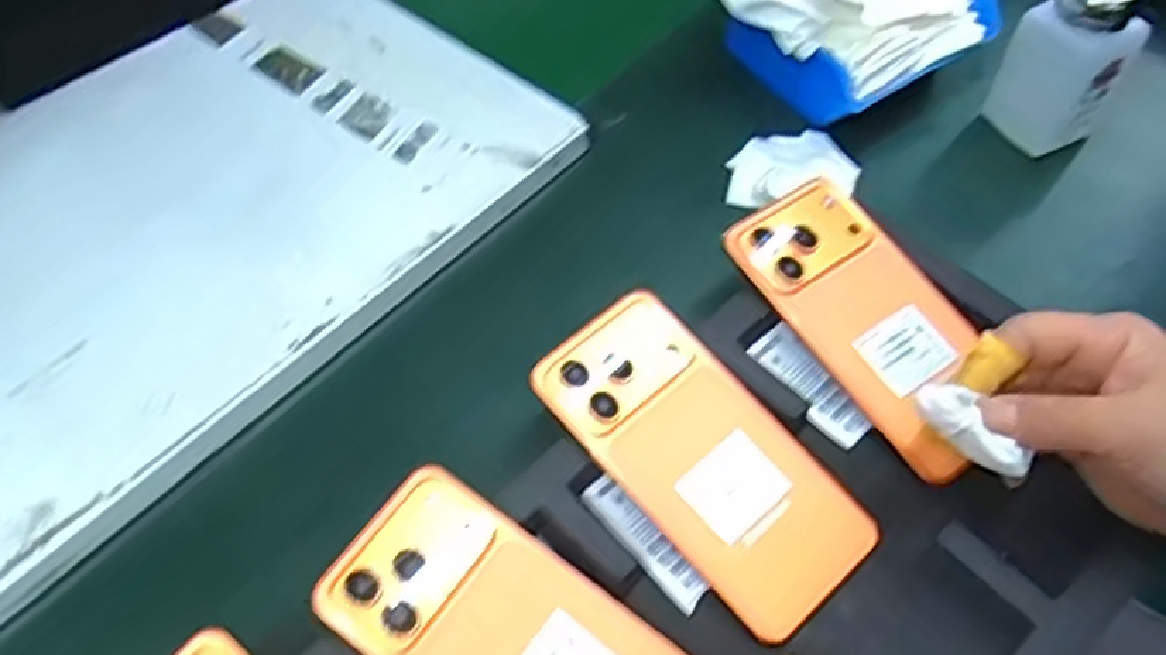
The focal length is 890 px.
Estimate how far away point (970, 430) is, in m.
0.36
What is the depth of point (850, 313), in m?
0.44
